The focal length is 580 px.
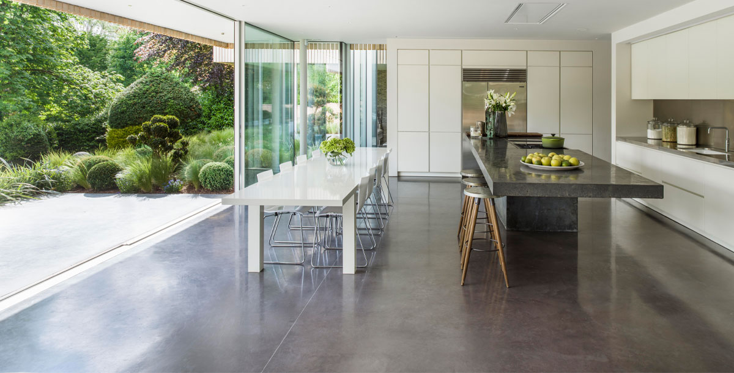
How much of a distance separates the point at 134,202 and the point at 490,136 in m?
5.06

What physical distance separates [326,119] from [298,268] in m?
7.47

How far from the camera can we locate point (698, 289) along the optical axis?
444 centimetres

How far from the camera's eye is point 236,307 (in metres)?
4.08

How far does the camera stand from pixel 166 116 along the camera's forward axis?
428 inches

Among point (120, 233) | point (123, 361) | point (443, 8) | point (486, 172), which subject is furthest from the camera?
point (443, 8)

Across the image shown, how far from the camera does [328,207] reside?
238 inches

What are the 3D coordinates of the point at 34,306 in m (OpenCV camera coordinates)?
(-2.40, 0.86, 4.18)

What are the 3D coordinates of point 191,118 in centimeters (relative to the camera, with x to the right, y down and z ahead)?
(-347, -134, 1148)

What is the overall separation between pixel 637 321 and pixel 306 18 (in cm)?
632

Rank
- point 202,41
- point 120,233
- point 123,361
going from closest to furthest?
1. point 123,361
2. point 120,233
3. point 202,41

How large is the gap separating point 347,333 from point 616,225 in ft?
14.8

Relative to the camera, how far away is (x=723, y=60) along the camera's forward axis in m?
6.21

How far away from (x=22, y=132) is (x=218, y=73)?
739 cm

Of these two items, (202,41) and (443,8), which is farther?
(202,41)

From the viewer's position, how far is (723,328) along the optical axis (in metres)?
3.65

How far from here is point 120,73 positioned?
933cm

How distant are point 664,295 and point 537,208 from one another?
2281 mm

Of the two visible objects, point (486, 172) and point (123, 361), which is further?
point (486, 172)

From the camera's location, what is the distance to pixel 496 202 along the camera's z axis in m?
7.29

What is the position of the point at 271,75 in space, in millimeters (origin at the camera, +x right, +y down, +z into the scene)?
(-1583, -1848, 9641)

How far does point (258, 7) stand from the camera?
742 centimetres
